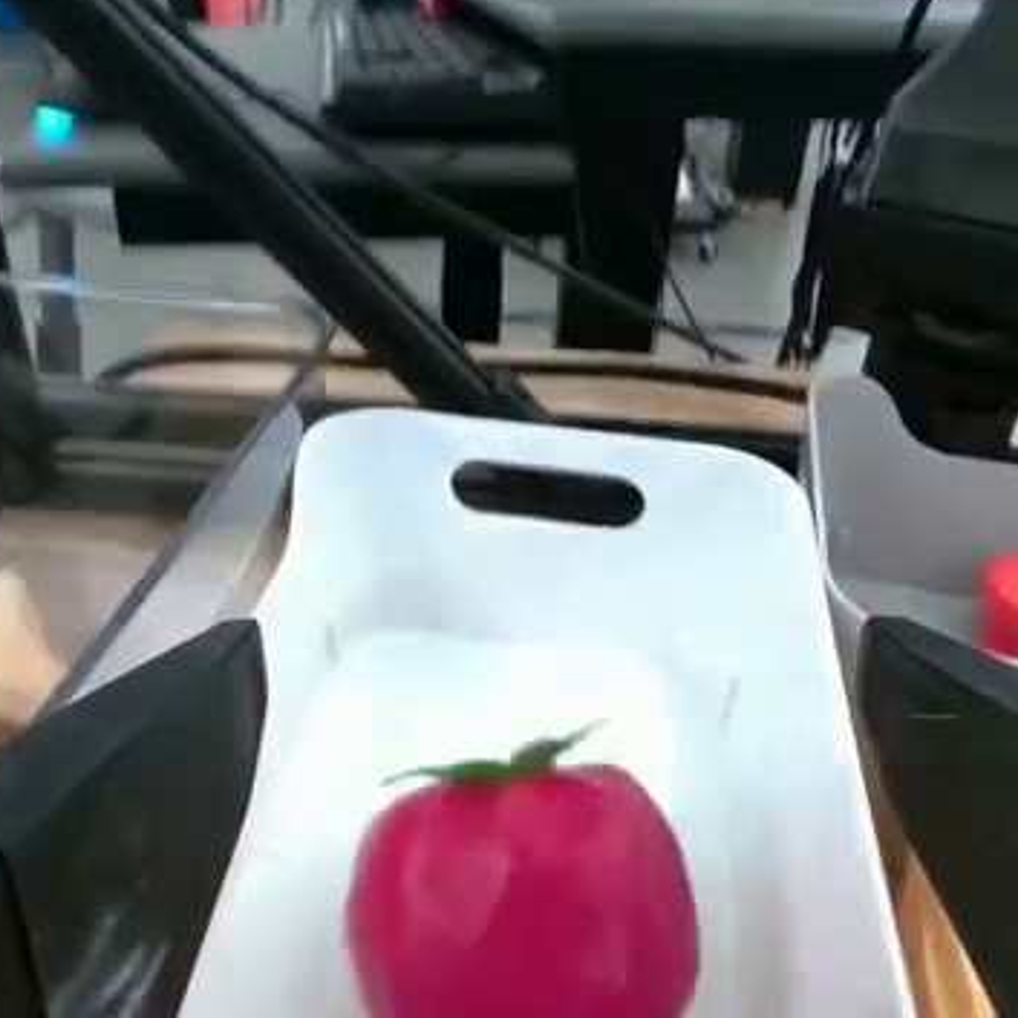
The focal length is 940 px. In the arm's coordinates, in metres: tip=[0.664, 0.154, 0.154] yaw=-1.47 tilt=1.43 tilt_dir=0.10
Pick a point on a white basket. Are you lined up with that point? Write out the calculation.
White basket: at (757, 601)
Spot straight below the gripper: below the picture
Gap right in the picture ≈ 0.068 m
Gap up in the picture ≈ 0.132 m
Picture right, in the arm's axes = (cos(yaw), sin(yaw)) = (cos(-1.47), sin(-1.47)) = (0.101, -0.995)
Picture up, in the arm's axes = (-sin(yaw), cos(yaw)) = (0.995, 0.101)
Move = gap right × picture right + gap up × picture up = 0.068 × (0.101, -0.995) + 0.132 × (0.995, 0.101) = (0.138, -0.054) m
Target = tip + move = (0.664, 0.154) + (0.138, -0.054) = (0.802, 0.100) m
Length of the move = √(0.138² + (-0.054)²) = 0.148 m
Lined up (within 0.02 m)? 0.148 ≥ 0.02, so no
